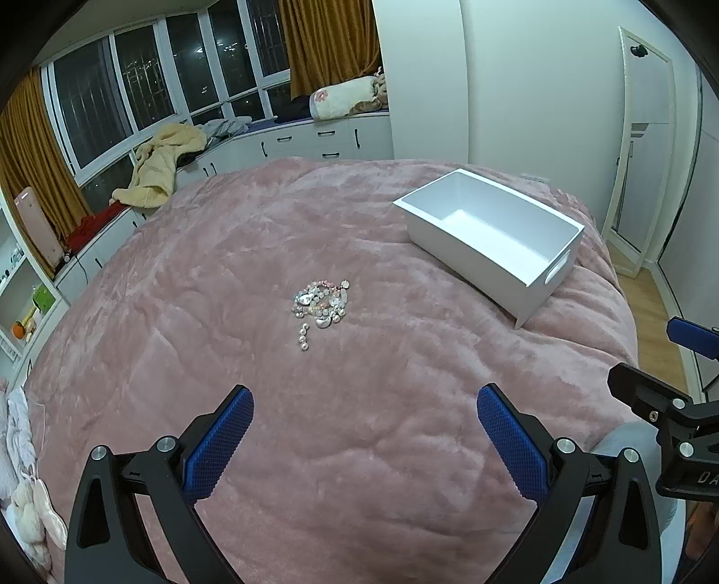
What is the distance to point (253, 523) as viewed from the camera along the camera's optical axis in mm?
246

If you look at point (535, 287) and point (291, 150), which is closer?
point (535, 287)

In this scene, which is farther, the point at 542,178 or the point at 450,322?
the point at 542,178

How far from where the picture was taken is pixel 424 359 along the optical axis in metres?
0.353

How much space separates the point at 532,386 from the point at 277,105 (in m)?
2.854

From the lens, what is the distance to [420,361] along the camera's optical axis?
0.352 m

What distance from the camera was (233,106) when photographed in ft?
6.857

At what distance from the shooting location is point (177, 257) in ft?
1.873

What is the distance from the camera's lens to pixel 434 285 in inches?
17.26

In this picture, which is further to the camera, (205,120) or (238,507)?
(205,120)

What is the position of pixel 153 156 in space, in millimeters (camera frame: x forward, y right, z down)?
(1391, -1573, -1161)

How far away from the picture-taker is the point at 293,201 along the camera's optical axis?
690mm

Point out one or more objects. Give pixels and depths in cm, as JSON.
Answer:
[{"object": "white open box", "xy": [489, 238], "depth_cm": 49.3}, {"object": "pink blanket", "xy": [224, 269], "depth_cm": 53.5}, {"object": "yellow robe", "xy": [161, 166], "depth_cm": 135.2}]

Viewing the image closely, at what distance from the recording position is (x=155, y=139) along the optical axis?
1388 mm

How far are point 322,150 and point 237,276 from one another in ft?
5.114

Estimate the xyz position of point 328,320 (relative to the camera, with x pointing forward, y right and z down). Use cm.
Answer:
(43.3, -5.3, 1.6)

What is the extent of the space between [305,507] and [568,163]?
166.1 centimetres

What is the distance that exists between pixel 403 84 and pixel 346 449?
136.6 cm
